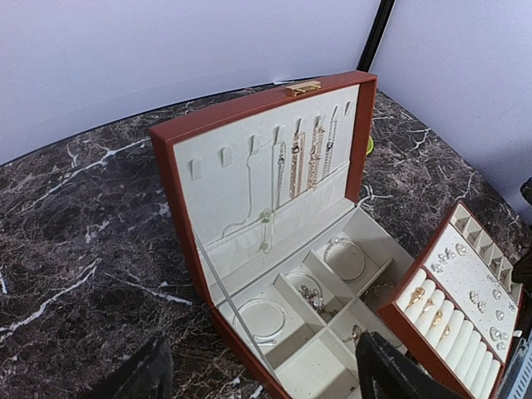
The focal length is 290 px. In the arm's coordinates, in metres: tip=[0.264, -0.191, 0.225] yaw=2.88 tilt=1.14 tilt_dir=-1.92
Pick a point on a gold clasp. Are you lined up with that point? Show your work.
Gold clasp: pixel (303, 87)
Where the gripper would land if it went straight down: (229, 386)
Error right in the image: about 0.032 m
Error up in the image: about 0.179 m
Image right, in the arm's axes = (cos(yaw), sin(yaw)) = (cos(2.88), sin(2.88)) = (-0.966, 0.259)
Image up, in the arm's axes = (-sin(yaw), cos(yaw)) = (-0.259, -0.966)
Move = error right * image right + error up * image up = 0.032 * (-0.966, 0.259) + 0.179 * (-0.259, -0.966) = (-0.077, -0.165) m
New position = tip + move = (0.264, -0.191) + (-0.077, -0.165) = (0.187, -0.356) m
Distance to move = sqrt((-0.077)^2 + (-0.165)^2) = 0.182 m
Lined up (within 0.02 m)? 0.182 >= 0.02, so no
